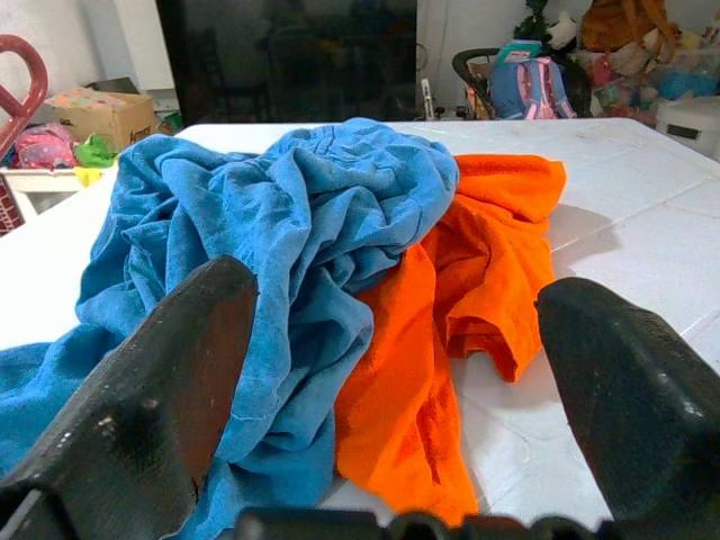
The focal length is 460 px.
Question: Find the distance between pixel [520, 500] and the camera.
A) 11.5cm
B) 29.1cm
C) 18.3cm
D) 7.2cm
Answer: C) 18.3cm

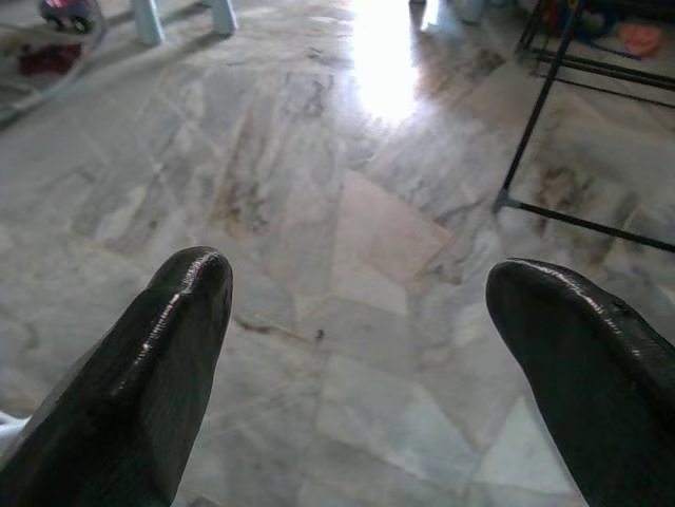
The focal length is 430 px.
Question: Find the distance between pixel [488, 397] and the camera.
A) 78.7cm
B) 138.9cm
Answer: A) 78.7cm

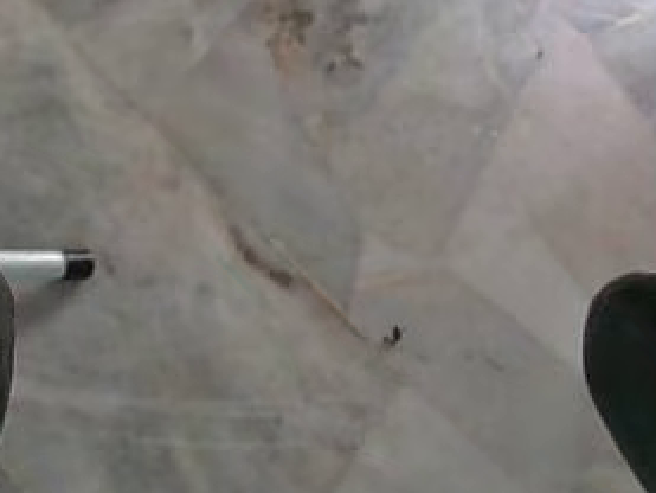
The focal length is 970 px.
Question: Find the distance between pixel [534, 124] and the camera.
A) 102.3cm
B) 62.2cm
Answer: A) 102.3cm

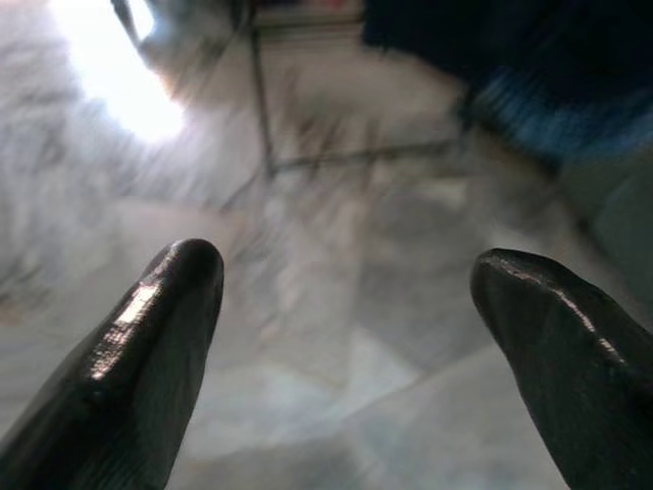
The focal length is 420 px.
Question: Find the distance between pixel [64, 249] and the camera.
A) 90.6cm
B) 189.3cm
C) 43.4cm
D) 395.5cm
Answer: A) 90.6cm

